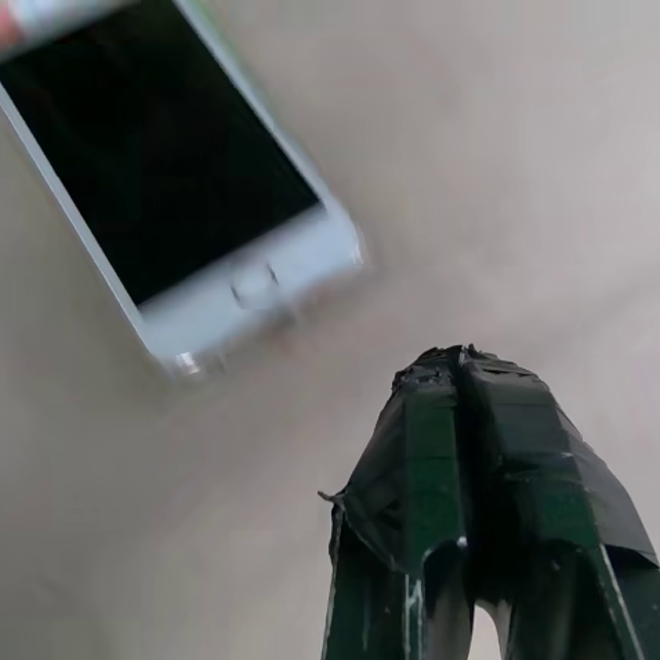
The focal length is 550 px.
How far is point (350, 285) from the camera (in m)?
0.143
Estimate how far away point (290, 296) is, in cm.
13.8
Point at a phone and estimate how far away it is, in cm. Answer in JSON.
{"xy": [207, 269], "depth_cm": 13.4}
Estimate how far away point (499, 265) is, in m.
0.149
